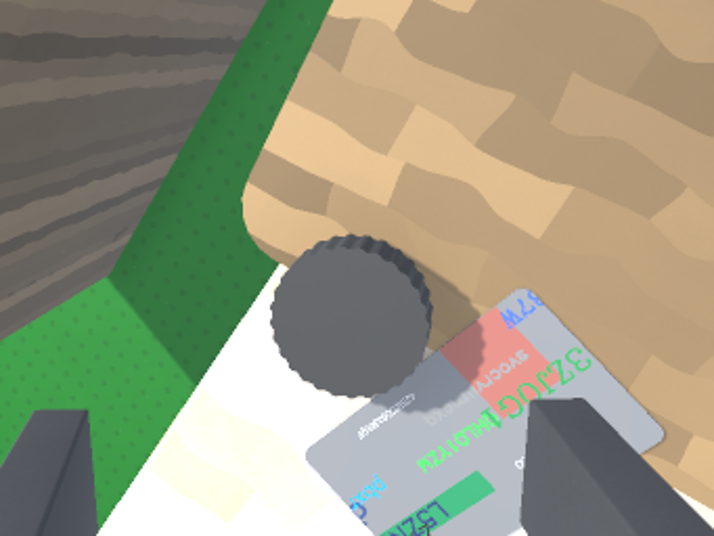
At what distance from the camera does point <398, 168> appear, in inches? Around 8.2 inches
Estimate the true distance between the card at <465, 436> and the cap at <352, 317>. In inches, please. Around 2.0 inches
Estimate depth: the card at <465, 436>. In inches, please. Around 8.9 inches
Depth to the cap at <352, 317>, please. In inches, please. Around 8.1 inches
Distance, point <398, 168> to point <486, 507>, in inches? Around 4.0 inches
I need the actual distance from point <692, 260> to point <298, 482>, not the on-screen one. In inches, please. Around 5.1 inches
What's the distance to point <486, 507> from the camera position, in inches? Around 9.1 inches
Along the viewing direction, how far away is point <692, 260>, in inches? Around 8.0 inches
